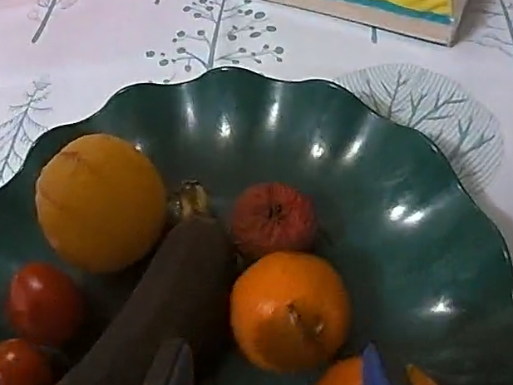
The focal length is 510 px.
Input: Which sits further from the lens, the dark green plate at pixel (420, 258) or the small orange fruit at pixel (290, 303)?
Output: dark green plate
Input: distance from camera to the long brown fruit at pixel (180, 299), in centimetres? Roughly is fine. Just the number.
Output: 16
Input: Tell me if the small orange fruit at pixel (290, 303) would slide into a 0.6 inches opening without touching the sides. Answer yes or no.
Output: no
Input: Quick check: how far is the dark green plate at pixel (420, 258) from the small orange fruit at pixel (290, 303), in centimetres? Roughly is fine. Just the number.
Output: 6
